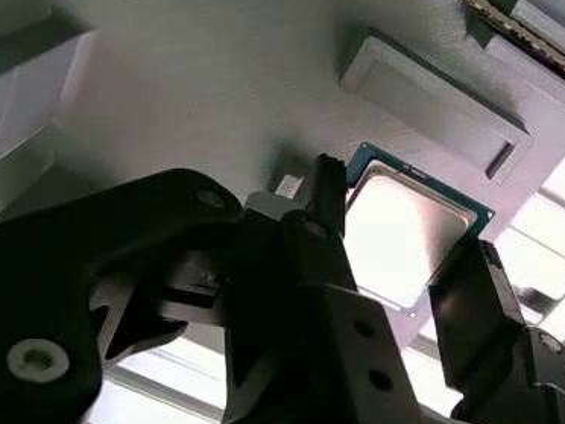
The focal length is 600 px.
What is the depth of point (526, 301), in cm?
23.3
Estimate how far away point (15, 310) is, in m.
0.073
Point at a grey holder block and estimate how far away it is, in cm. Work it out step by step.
Location: (395, 81)
Edge pixels: (354, 55), (520, 159)
Apparent size = √((520 − 354)² + (159 − 55)²) = 196 px
Real size ≈ 5.8 cm
Distance = focal length × real size ÷ apparent size = 600 × 5.8 ÷ 196 = 17.8 cm
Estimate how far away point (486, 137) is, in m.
0.179
